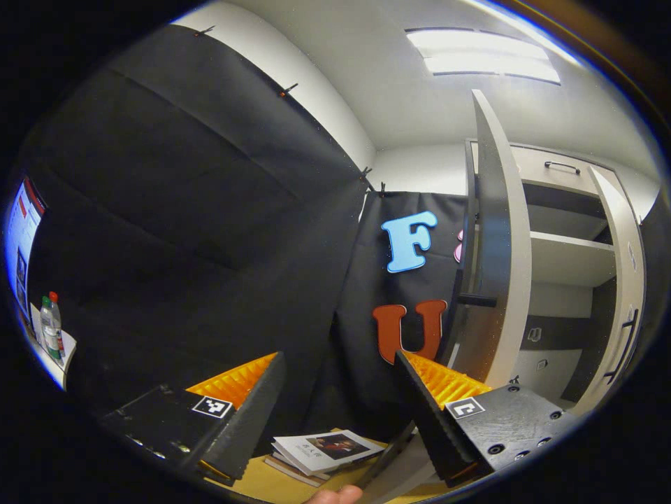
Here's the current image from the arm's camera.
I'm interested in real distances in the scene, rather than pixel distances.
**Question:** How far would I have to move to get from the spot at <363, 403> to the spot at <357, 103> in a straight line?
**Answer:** 99.0 inches.

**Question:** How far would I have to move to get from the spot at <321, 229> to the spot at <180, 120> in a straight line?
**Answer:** 26.1 inches.

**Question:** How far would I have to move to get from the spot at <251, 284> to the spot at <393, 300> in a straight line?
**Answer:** 18.3 inches.

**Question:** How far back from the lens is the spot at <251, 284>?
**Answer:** 24.2 inches.

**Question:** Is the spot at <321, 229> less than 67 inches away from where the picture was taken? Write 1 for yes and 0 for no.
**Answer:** 1

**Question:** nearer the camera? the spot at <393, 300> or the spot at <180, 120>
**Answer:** The spot at <180, 120>.

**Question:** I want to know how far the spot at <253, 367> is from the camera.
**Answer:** 4.4 inches.

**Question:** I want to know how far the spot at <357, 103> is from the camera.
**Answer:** 68.6 inches.

